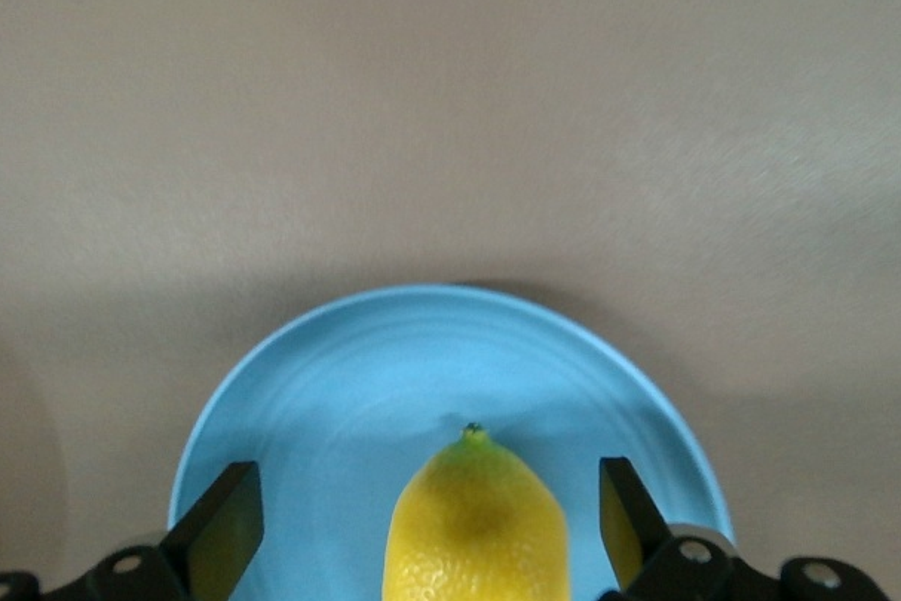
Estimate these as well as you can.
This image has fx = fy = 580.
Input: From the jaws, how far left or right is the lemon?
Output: Right by 1.3 cm
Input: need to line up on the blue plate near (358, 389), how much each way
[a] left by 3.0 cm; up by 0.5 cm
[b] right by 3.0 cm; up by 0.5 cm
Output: [a] left by 3.0 cm; up by 0.5 cm
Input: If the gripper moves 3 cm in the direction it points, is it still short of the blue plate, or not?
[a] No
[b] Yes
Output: [b] Yes
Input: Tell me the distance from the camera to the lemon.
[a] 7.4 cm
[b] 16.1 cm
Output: [b] 16.1 cm
